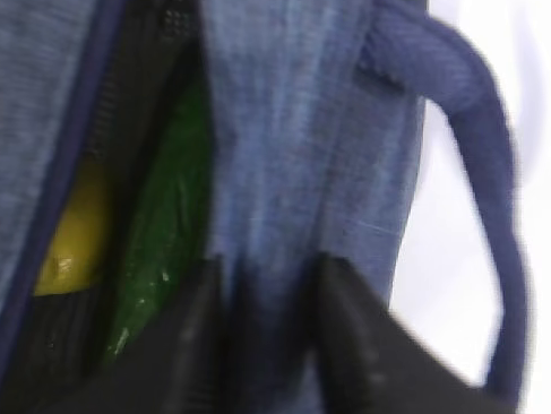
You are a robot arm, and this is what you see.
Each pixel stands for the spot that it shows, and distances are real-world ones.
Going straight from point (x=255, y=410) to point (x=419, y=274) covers 7.0in.
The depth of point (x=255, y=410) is 4.5in.
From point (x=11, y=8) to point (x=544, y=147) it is 8.9in.
